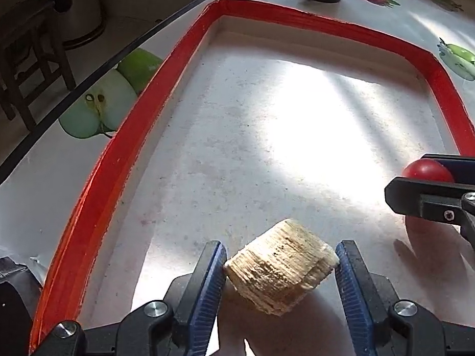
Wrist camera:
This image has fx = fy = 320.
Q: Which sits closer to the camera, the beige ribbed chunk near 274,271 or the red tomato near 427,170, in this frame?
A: the beige ribbed chunk
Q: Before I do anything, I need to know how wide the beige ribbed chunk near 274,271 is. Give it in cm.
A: roughly 3.4 cm
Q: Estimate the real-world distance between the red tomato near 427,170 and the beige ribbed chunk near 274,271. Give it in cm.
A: roughly 9.6 cm
